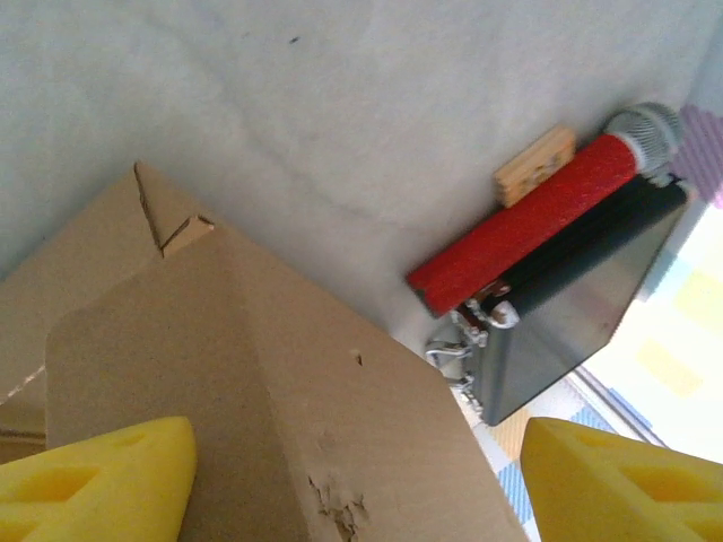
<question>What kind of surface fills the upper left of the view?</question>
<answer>A plain, mottled grey surface</answer>
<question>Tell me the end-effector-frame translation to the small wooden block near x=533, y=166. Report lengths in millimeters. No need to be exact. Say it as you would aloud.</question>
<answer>Right one hundred twenty-three millimetres; up five millimetres; forward two hundred thirty-six millimetres</answer>
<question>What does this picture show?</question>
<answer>Two yellow gripper fingers are over a brown cardboard box, with a red-handled microphone, a small wooden block and a dark case with metal fittings nearby.</answer>
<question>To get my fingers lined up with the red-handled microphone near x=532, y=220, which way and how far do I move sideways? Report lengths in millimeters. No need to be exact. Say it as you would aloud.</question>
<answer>Right one hundred twenty-eight millimetres</answer>
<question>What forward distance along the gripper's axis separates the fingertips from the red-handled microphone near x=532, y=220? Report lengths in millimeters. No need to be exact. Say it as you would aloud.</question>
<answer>Two hundred thirty-four millimetres</answer>
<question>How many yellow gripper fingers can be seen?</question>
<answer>Two</answer>
